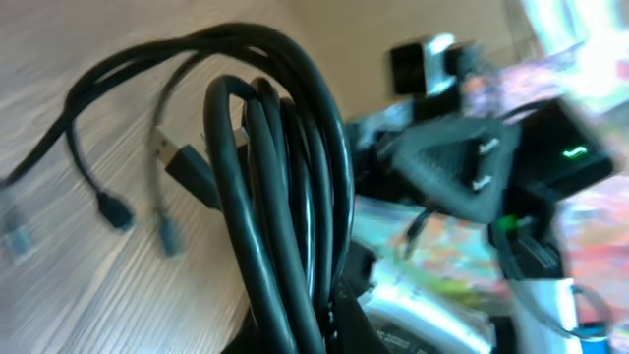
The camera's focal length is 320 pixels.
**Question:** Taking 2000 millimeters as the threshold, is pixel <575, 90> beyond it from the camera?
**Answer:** Nope

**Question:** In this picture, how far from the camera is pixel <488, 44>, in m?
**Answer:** 0.702 meters

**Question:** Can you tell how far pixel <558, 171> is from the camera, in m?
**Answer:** 0.245 meters

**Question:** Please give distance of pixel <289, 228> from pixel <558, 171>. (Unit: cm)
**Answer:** 26.5 centimeters

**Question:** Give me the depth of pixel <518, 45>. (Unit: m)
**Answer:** 0.689 meters

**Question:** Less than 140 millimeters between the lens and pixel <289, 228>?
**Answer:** Yep

